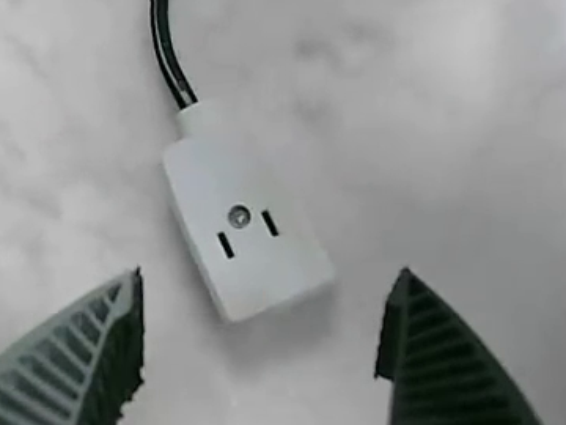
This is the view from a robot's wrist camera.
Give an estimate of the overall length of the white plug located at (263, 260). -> 5.9 cm.
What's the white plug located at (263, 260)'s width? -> 2.8 cm.
